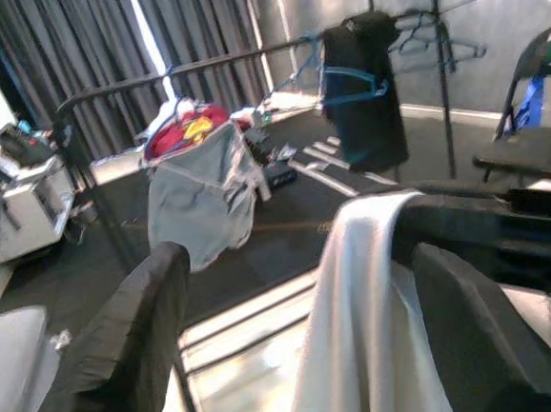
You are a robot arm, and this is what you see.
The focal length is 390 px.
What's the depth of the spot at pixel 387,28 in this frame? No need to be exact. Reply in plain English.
The spot at pixel 387,28 lies at roughly 0.89 m from the camera.
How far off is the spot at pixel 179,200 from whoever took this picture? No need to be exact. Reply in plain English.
The depth of the spot at pixel 179,200 is 0.84 m.
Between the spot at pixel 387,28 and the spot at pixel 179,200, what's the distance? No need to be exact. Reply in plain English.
The spot at pixel 387,28 and the spot at pixel 179,200 sit about 0.60 m from each other.
